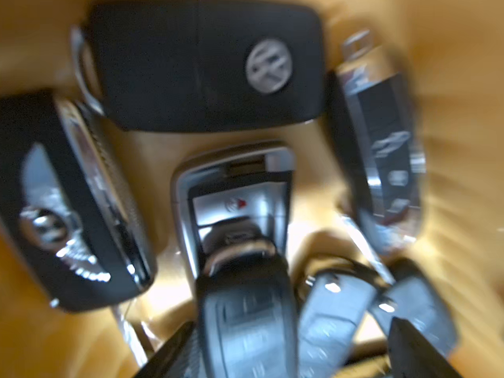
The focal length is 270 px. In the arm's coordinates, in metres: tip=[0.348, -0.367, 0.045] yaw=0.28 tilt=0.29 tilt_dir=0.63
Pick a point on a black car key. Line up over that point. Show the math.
Black car key: at (340, 298)
Spot straight below the gripper: (290, 332)
Offset right in the picture ≈ 0.027 m
Offset up in the picture ≈ -0.006 m (as if seen from straight overhead; perspective puts the point's pixel above the landing spot)
Picture right, in the arm's axes = (cos(yaw), sin(yaw)) = (cos(0.28), sin(0.28)) = (0.961, 0.276)
Picture up, in the arm's axes = (-sin(yaw), cos(yaw)) = (-0.276, 0.961)
Move = offset right × picture right + offset up × picture up = 0.027 × (0.961, 0.276) + (-0.006) × (-0.276, 0.961) = (0.028, 0.002) m
Target = tip + move = (0.348, -0.367) + (0.028, 0.002) = (0.376, -0.365) m
Length of the move = √(0.028² + 0.002²) = 0.028 m
Lined up before the move (within 0.02 m)? 0.028 ≥ 0.02, so no
